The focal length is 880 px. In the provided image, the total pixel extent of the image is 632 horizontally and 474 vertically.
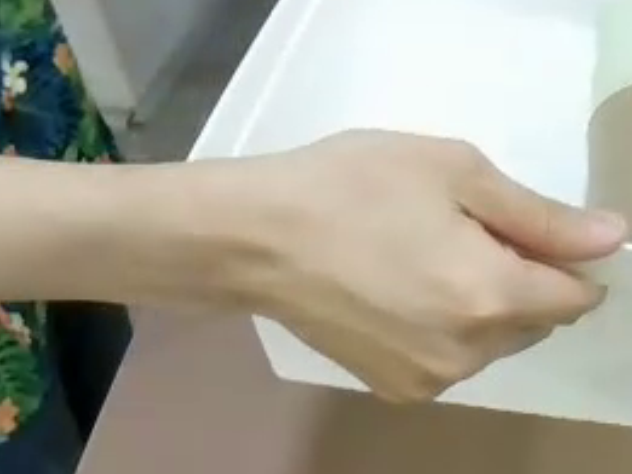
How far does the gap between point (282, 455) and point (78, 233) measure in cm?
33.5

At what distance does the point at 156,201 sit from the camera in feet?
0.933

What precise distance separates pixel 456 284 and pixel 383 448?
32.8 centimetres

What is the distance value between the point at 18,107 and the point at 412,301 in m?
0.515

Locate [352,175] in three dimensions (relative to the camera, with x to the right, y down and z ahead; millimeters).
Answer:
(11, -20, 279)

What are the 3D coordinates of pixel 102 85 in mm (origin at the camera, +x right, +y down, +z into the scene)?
(-599, -420, 2383)

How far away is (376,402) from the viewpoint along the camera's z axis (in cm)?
59.9

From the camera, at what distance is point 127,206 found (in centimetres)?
28.6

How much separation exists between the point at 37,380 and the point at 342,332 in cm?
48.6

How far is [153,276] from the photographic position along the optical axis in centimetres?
29.2

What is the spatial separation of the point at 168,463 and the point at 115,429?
55mm

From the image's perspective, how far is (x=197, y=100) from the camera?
2.428m

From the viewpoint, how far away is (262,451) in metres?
0.591

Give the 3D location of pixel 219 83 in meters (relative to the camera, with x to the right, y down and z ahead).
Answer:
(-0.281, -0.434, 2.465)

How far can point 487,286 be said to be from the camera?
270mm

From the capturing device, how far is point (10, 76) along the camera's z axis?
0.675 meters

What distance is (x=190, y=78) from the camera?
2514 millimetres

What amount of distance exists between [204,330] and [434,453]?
0.208 meters
